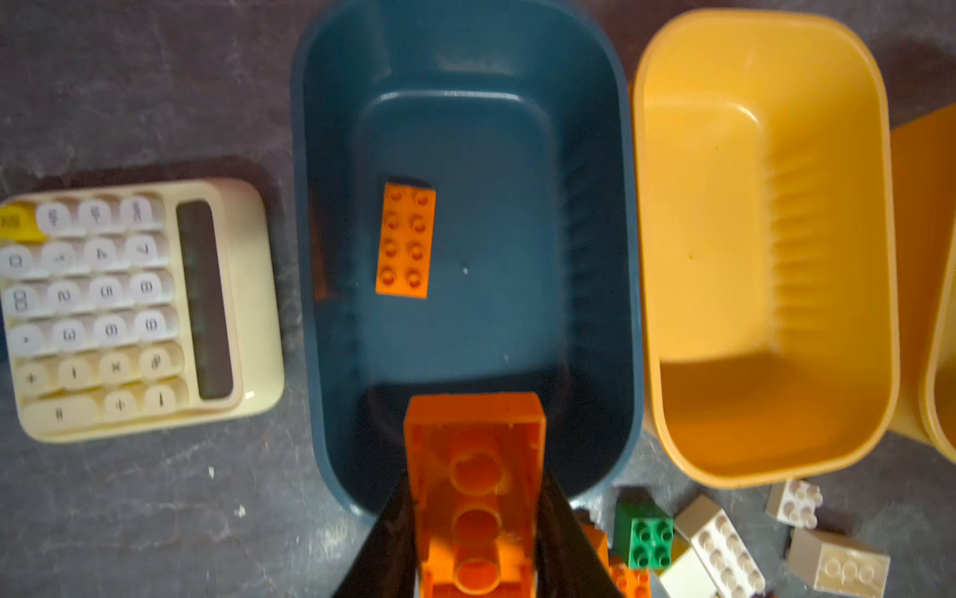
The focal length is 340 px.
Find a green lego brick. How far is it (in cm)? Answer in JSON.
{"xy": [642, 522], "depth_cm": 22.8}
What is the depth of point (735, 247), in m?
0.25
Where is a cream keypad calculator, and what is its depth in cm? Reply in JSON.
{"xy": [137, 285], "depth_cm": 17.6}
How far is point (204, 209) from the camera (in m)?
0.18
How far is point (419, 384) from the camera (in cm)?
22.0
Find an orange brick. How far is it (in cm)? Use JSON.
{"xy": [403, 243], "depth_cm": 20.8}
